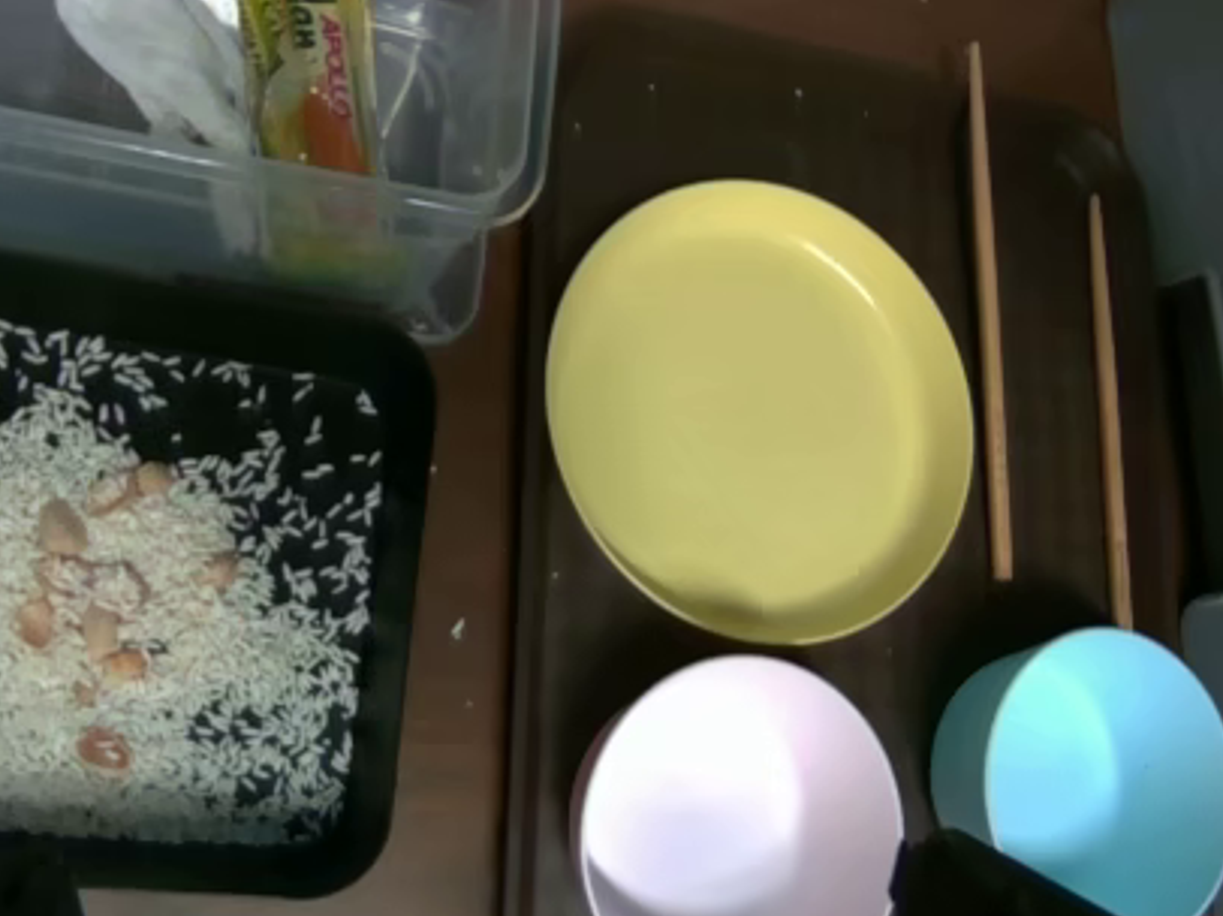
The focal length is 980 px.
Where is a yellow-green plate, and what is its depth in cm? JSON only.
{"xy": [757, 384], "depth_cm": 40.0}
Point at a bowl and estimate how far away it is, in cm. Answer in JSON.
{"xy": [736, 796], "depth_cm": 36.9}
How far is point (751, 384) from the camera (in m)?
0.399
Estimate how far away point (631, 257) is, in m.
0.383
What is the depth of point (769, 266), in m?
0.407
